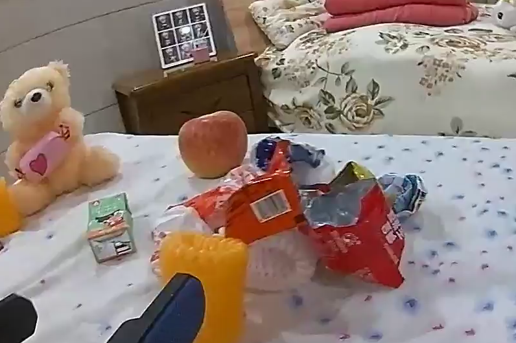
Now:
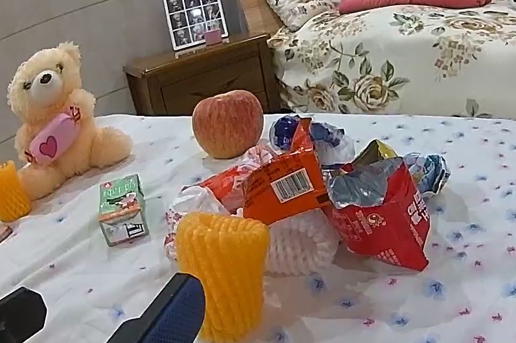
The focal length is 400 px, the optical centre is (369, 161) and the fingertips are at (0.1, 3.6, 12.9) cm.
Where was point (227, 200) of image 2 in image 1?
[210, 220]
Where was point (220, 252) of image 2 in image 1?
[201, 269]
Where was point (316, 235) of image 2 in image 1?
[295, 254]
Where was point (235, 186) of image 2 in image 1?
[218, 206]
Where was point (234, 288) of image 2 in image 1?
[215, 304]
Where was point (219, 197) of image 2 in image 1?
[203, 216]
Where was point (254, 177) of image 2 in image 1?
[234, 197]
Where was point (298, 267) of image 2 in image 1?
[278, 284]
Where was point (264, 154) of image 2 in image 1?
[246, 175]
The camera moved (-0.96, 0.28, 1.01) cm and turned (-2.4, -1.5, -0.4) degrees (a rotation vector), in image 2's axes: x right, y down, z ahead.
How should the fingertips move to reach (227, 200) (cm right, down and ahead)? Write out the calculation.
Same point in image 1: (210, 220)
Lens distortion: too large to triangulate
Depth ≈ 30.7 cm
Right of the camera ≈ -11.5 cm
Down from the camera ≈ 3.2 cm
Offset = (right, down, depth) − fingertips = (-11.5, 3.2, 30.7) − (0.1, 3.6, 12.9) = (-11.6, -0.4, 17.8) cm
If I closed now, would that point be between the fingertips? no
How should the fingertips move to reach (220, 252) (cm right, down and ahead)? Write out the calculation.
Same point in image 1: (201, 269)
Lens distortion: too large to triangulate
Depth ≈ 21.4 cm
Right of the camera ≈ -8.6 cm
Down from the camera ≈ 5.2 cm
Offset = (right, down, depth) − fingertips = (-8.6, 5.2, 21.4) − (0.1, 3.6, 12.9) = (-8.7, 1.6, 8.5) cm
If I closed now, would that point be between the fingertips? no
